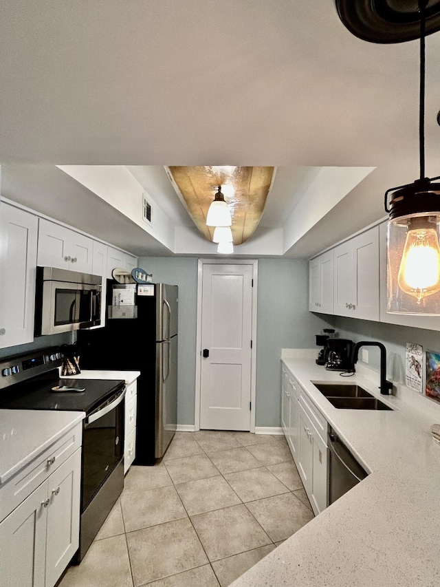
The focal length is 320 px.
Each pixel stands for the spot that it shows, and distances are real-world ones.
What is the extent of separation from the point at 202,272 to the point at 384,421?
2719 mm

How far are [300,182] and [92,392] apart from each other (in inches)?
84.9

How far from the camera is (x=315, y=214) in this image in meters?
2.17

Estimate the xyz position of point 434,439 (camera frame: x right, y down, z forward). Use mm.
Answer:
(1071, 727, 1579)

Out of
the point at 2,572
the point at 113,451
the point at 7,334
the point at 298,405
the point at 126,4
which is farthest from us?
the point at 298,405

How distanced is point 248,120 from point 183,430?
3.82 metres

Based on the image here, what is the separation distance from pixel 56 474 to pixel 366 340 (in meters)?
2.62

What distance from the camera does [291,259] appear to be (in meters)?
4.03

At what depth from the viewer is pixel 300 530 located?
0.97 metres

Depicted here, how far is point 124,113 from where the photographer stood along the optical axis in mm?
926

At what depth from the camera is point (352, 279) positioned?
8.04 feet

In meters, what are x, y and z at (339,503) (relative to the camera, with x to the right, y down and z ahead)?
(0.42, 0.73, 1.11)

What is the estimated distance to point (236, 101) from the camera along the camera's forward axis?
86cm

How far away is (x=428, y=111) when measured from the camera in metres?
0.88

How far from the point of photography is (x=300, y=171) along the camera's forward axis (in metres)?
2.09

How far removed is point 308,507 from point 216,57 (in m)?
2.93

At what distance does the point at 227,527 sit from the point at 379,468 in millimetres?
1481

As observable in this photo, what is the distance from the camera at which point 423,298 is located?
2.21 ft

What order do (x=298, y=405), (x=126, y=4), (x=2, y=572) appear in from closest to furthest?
(x=126, y=4) → (x=2, y=572) → (x=298, y=405)

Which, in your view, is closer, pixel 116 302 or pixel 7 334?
pixel 7 334

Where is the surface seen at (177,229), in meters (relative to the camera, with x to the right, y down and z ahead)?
(-0.50, -0.75, 3.74)

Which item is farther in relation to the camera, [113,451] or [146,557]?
[113,451]

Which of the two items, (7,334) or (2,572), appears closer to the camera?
(2,572)
